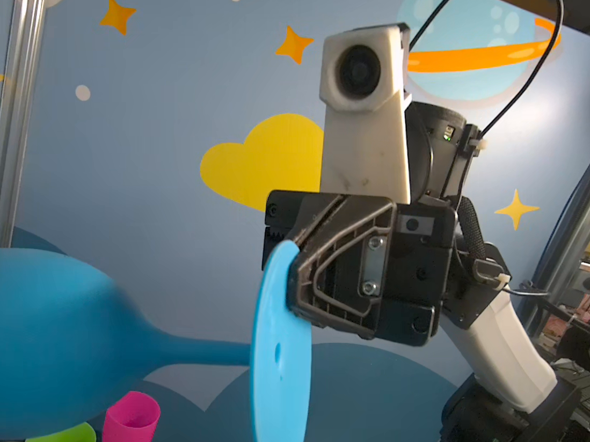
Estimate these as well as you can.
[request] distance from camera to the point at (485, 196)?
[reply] approximately 74.6 cm
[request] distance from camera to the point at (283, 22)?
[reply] approximately 65.7 cm
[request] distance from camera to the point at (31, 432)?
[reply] approximately 13.9 cm
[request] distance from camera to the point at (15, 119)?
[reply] approximately 59.0 cm
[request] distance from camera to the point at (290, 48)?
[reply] approximately 66.4 cm
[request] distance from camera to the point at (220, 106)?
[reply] approximately 65.8 cm
